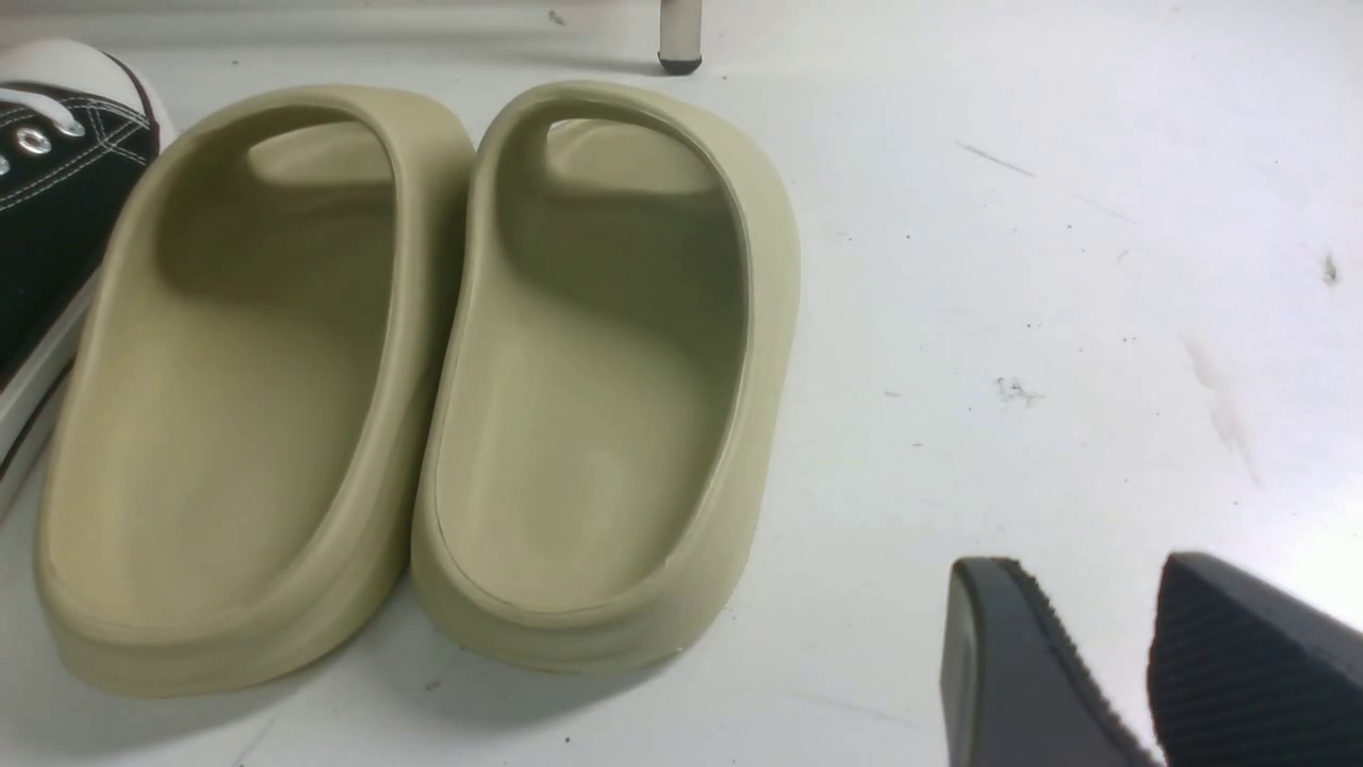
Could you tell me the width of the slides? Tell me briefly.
Probably around 9.7 centimeters.
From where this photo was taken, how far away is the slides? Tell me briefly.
30.1 centimeters or so.
